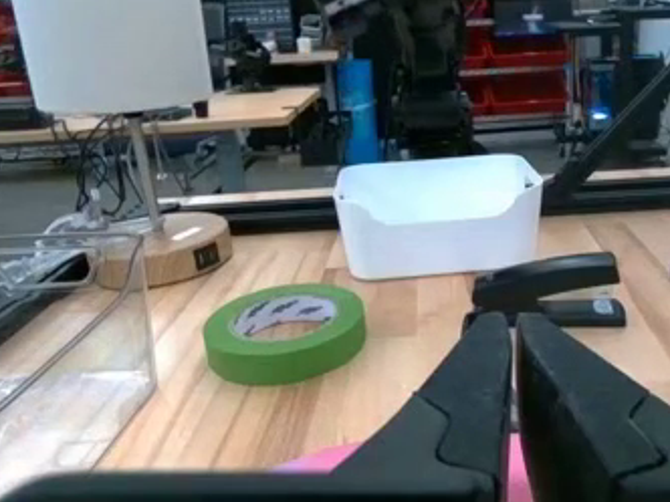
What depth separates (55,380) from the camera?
1.719ft

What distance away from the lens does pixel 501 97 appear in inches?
173.81

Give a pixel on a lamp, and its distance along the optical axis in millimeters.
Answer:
[97, 15], 587 millimeters

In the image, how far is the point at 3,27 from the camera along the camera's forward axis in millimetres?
4768

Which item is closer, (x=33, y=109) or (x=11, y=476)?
(x=11, y=476)

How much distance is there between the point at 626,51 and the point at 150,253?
12.861 feet

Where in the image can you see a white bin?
(438, 218)

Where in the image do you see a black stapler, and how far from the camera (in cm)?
(549, 285), 49.6 cm

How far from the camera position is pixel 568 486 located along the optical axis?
73 mm

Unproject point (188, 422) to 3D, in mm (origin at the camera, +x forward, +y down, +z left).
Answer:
(444, 109, 90)

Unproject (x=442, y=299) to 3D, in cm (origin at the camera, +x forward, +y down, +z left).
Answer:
(56.4, 4.2, -9.5)

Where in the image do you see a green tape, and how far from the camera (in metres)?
(285,333), 0.489 metres

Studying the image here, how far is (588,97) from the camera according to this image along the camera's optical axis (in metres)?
4.260

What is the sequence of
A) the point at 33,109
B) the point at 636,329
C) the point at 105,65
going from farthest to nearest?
1. the point at 33,109
2. the point at 105,65
3. the point at 636,329

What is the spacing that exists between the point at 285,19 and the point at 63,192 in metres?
1.707

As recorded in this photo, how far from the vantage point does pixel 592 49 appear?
13.741 ft

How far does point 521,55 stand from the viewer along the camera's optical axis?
4.311 m

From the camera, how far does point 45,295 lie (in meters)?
0.674

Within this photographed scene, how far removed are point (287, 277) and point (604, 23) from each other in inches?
144.60

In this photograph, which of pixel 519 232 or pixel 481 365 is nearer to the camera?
pixel 481 365

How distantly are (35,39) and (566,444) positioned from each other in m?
0.635
